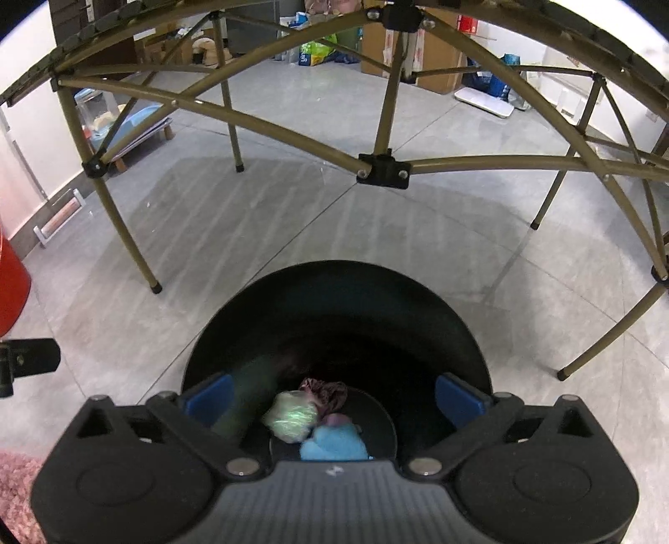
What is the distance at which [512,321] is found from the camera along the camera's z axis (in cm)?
54.3

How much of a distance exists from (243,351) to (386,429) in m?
0.267

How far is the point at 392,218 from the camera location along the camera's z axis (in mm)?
684

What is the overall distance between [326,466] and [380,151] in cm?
28.4

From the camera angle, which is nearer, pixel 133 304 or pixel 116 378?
pixel 116 378

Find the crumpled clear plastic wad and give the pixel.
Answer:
[290,416]

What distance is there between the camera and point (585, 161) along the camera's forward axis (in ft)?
0.588

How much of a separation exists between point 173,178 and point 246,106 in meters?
0.556

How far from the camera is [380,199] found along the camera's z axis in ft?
2.361

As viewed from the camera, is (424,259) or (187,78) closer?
(424,259)

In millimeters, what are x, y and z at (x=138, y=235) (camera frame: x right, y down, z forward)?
(-499, -170, 655)

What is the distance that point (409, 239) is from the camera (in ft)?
2.128

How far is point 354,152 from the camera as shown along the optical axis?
84.4 centimetres

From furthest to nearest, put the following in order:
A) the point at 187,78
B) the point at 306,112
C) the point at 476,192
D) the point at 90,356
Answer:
the point at 187,78, the point at 306,112, the point at 476,192, the point at 90,356

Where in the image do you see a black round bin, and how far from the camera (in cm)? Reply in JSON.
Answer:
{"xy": [334, 301], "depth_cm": 28.6}

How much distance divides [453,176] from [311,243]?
0.483 meters

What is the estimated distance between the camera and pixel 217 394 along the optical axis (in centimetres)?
10.9

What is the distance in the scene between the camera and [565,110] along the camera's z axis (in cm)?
121.4

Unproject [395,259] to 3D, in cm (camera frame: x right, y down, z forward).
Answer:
(11.9, -8.7, 61.6)
